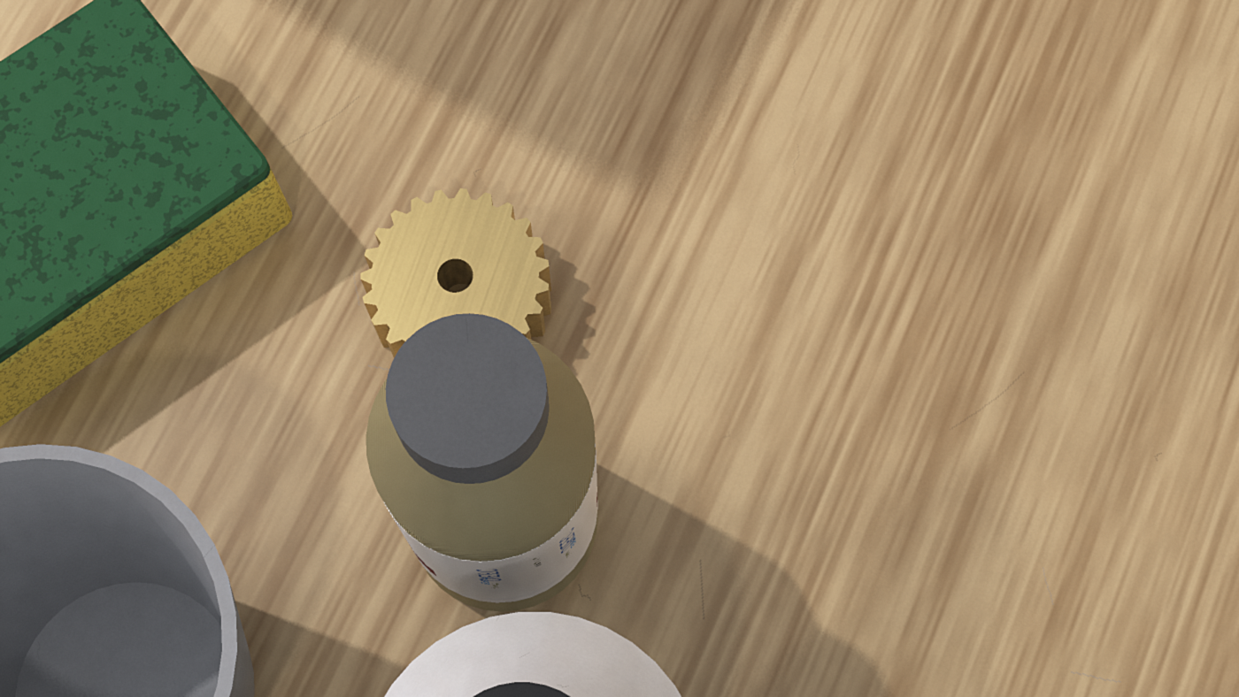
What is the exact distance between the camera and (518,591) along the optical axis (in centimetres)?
38.8

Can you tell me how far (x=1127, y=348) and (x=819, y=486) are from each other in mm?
90

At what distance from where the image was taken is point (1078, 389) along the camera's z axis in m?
0.43

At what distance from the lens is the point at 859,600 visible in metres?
0.42

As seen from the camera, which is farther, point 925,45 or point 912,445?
point 925,45

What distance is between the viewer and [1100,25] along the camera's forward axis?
464 mm

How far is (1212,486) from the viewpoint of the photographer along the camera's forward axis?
42.5 centimetres

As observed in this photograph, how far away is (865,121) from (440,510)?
18.8 cm

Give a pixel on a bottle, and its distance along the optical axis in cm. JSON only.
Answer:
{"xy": [487, 462], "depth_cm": 30.5}

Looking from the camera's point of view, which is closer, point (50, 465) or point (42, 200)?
point (50, 465)

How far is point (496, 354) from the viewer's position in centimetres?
31.1

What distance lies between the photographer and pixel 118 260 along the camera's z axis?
402 millimetres

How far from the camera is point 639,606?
1.361ft

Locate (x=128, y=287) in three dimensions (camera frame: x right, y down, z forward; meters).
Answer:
(-0.121, -0.015, 0.411)

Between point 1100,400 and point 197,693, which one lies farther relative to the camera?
point 1100,400

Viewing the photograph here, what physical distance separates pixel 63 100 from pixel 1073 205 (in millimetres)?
264

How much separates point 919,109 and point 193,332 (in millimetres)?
205

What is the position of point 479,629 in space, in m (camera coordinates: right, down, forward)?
(-0.027, 0.054, 0.317)
